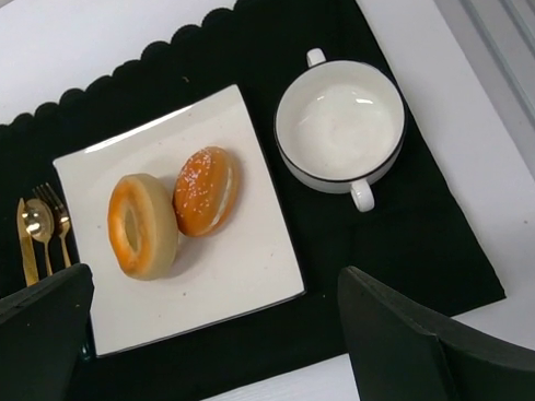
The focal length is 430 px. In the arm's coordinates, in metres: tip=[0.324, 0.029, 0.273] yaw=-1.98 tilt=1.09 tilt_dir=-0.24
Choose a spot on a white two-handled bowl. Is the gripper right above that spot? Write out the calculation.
White two-handled bowl: at (339, 126)
Where the gripper would land: (304, 294)
Gap right in the image ≈ 0.034 m
Gap up in the image ≈ 0.153 m
Image right, in the arm's axes = (cos(yaw), sin(yaw)) = (cos(-1.98), sin(-1.98)) = (-0.398, -0.917)
Image up, in the arm's axes = (-sin(yaw), cos(yaw)) = (0.917, -0.398)
Move = gap right × image right + gap up × image up = 0.034 × (-0.398, -0.917) + 0.153 × (0.917, -0.398) = (0.127, -0.092) m
New position = tip + move = (0.324, 0.029) + (0.127, -0.092) = (0.451, -0.063) m
Length of the move = √(0.127² + (-0.092)²) = 0.157 m
Lined up (within 0.02 m)? 0.157 ≥ 0.02, so no
